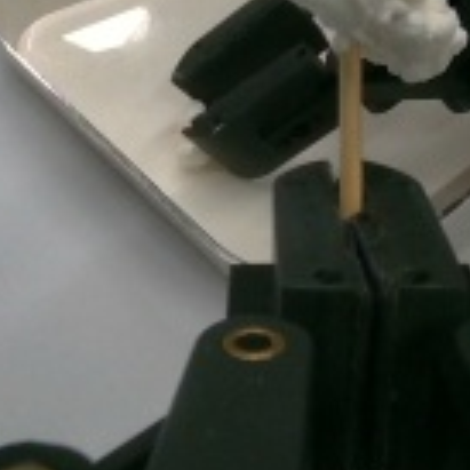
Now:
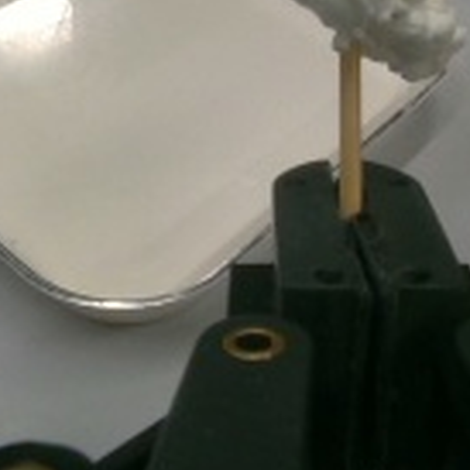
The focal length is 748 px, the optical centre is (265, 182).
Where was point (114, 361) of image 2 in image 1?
hidden
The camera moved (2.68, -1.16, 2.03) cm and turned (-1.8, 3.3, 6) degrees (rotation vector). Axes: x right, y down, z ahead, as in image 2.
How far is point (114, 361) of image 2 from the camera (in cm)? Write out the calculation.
Same point in image 1: hidden, so can't triangulate
Depth by eye: about 16.6 cm
